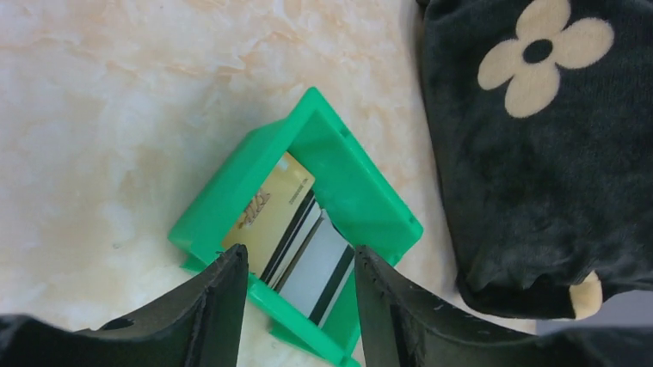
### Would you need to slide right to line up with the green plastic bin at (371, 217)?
Yes.

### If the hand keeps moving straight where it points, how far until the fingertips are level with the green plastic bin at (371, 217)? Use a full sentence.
The remaining forward travel before the fingers are even with the green plastic bin at (371, 217) is 9.8 centimetres.

